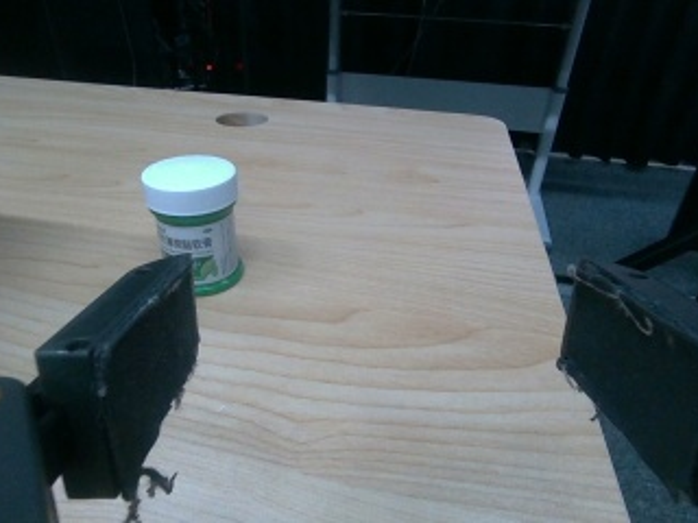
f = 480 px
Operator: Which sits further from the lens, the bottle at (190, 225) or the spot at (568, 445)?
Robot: Between the spot at (568, 445) and the bottle at (190, 225), the one lying at greater depth is the bottle at (190, 225).
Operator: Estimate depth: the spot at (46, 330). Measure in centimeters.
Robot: In this image, the depth of the spot at (46, 330) is roughly 19.3 centimeters.
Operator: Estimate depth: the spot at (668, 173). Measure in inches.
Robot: The camera sees the spot at (668, 173) at a depth of 87.7 inches.
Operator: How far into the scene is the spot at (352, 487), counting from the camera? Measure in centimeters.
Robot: Relative to the camera, the spot at (352, 487) sits at a depth of 14.3 centimeters.
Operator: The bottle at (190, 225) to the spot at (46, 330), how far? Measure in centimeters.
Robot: Measured in 3D, the distance from the bottle at (190, 225) to the spot at (46, 330) is 7.4 centimeters.
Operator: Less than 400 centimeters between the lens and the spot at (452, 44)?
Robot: yes
